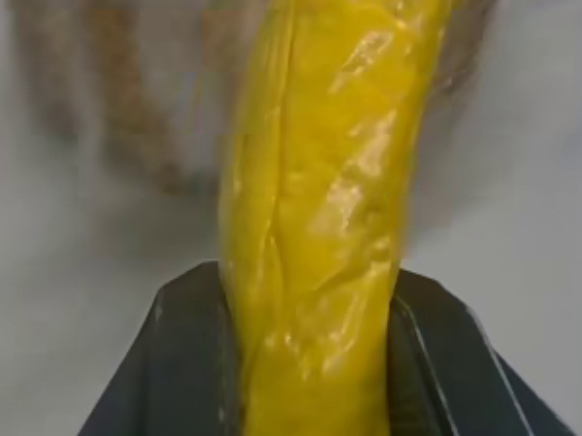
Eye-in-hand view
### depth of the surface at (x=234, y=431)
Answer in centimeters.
roughly 6.0 cm

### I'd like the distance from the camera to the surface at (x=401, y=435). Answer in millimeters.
roughly 70 mm

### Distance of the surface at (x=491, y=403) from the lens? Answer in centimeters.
roughly 6.5 cm

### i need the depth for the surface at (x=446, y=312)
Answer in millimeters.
roughly 75 mm

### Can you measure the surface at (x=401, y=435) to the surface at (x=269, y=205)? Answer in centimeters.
roughly 2.5 cm

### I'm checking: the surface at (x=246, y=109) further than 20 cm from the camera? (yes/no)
no

